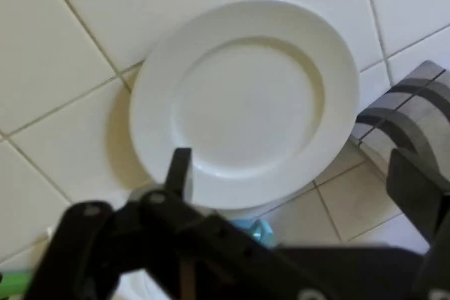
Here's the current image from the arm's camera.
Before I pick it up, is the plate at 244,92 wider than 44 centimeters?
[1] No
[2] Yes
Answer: [1] No
